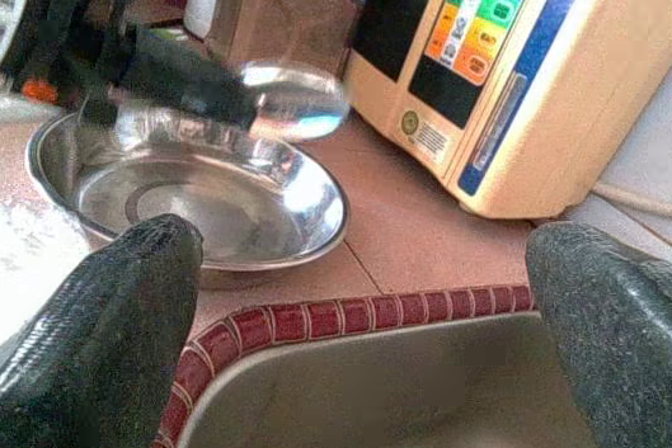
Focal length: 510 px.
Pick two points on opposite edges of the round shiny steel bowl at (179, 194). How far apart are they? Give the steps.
Physical size ~ 15.5 cm
Opposite edges: (28, 149), (339, 242)
Apparent size = sqrt((339 - 28)**2 + (242 - 149)**2) = 325 px
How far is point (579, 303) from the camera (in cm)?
8.0
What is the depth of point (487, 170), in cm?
36.0
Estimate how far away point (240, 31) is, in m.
0.449
